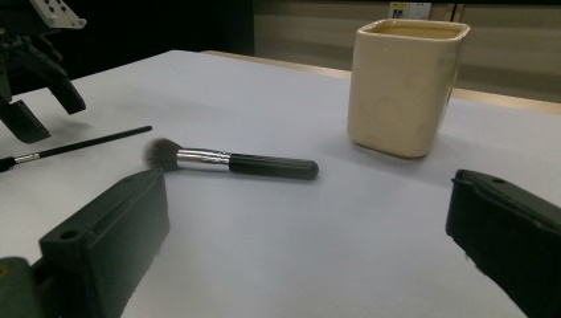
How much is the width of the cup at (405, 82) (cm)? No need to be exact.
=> ~8 centimetres
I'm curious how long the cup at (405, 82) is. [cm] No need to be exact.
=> ~13 centimetres
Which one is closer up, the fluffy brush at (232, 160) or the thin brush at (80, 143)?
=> The fluffy brush
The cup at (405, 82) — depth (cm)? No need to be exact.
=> ~23 centimetres
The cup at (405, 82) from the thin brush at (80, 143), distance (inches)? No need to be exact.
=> ~13 inches
